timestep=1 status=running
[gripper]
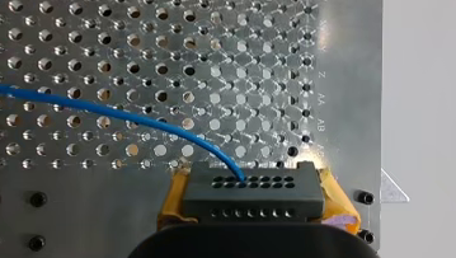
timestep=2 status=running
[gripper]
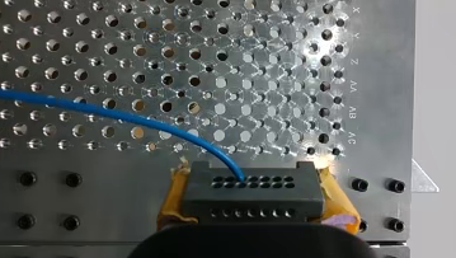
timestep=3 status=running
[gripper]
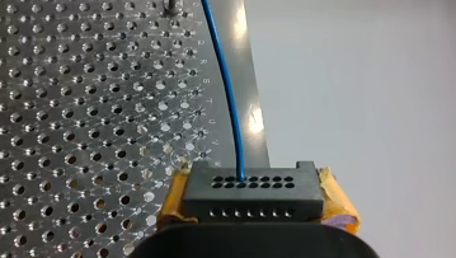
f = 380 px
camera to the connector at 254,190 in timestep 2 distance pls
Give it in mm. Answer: 112 mm
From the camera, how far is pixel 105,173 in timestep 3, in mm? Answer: 330 mm
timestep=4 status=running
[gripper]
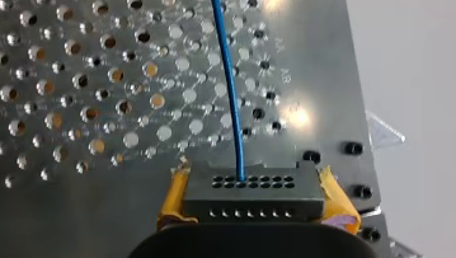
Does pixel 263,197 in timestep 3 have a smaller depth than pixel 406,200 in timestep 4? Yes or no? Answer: yes
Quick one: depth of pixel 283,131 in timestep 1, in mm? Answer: 292 mm
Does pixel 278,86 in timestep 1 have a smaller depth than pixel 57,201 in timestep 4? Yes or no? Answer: no
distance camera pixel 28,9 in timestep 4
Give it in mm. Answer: 224 mm
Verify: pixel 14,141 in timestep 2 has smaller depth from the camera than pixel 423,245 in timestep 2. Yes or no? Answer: yes
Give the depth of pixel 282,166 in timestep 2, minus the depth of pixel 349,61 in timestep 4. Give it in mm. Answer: 40 mm
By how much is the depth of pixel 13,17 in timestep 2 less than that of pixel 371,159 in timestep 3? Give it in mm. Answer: 854 mm
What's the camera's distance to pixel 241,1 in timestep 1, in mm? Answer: 290 mm
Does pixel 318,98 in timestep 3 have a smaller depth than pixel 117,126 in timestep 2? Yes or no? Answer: no
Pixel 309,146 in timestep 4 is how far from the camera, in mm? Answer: 248 mm
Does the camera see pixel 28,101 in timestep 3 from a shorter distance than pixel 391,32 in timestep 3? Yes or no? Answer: yes
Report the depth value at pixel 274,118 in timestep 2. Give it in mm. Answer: 289 mm
